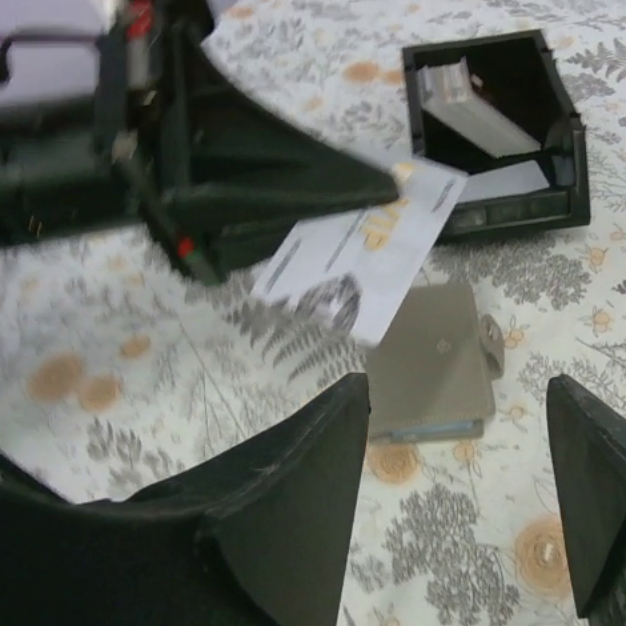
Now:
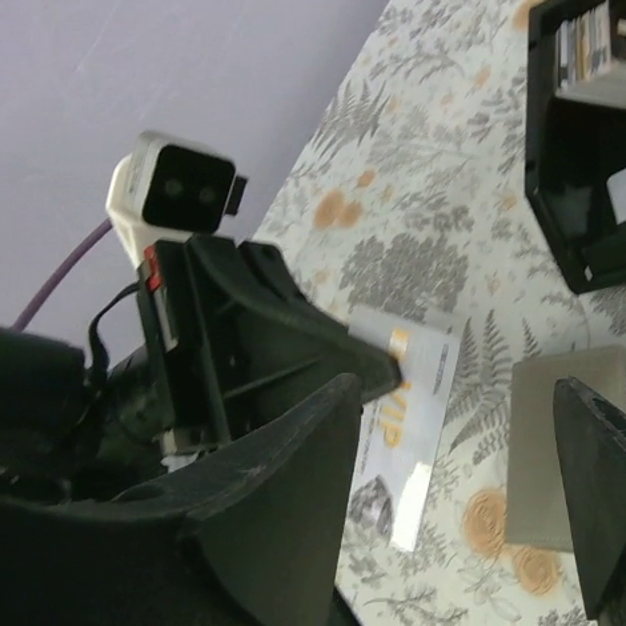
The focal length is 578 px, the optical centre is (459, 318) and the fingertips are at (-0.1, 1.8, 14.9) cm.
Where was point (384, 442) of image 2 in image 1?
[363, 246]
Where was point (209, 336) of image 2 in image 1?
[186, 104]
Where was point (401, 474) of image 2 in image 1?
[379, 272]
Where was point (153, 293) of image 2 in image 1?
[130, 43]
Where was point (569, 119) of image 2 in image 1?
[431, 124]
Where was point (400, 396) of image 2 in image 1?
[393, 209]
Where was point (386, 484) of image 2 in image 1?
[357, 280]
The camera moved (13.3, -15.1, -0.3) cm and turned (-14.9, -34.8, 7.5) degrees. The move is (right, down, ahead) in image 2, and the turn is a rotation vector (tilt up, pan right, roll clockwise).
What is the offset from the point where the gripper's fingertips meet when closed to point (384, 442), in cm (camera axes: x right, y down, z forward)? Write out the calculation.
In image 1: (363, 246)
Lens distortion: small
Without the rotation = (363, 246) rotated by (14.9, 34.8, -7.5) degrees = (718, 55)
Shift in y = 55 - 442 = -387 px
Pixels from centre = 55 - 318 = -263 px
Depth = (focal length · move down - pixels from centre · move ahead) / shift = (578 · (-15.1) - (-263) · (-0.3)) / (-387) = (-8727.8 - 78.9) / (-387) = -8806.7 / (-387) = 22.8 cm
Right of the camera = (x - centre x) · depth / focal length = (384 - 459) · 22.8 / 578 = -3.0 cm
Down from the camera = (y - centre y) · depth / focal length = (442 - 318) · 22.8 / 578 = 4.9 cm
Offset = (right, down, depth) - fingertips = (-3.0, 4.9, 22.8) - (-0.1, 1.8, 14.9) = (-2.9, 3.1, 7.9) cm
Between the fingers? no
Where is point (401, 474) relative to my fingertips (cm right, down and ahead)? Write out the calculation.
In image 1: (379, 272)
Lens distortion: small
Without the rotation = (379, 272) rotated by (14.9, 34.8, -7.5) degrees = (742, 82)
Shift in y = 82 - 474 = -392 px
Pixels from centre = 82 - 318 = -236 px
Depth = (focal length · move down - pixels from centre · move ahead) / shift = (578 · (-15.1) - (-236) · (-0.3)) / (-392) = (-8727.8 - 70.8) / (-392) = -8798.6 / (-392) = 22.4 cm
Right of the camera = (x - centre x) · depth / focal length = (401 - 459) · 22.4 / 578 = -2.2 cm
Down from the camera = (y - centre y) · depth / focal length = (474 - 318) · 22.4 / 578 = 6.0 cm
Offset = (right, down, depth) - fingertips = (-2.2, 6.0, 22.4) - (-0.1, 1.8, 14.9) = (-2.1, 4.2, 7.5) cm
Between the fingers? no
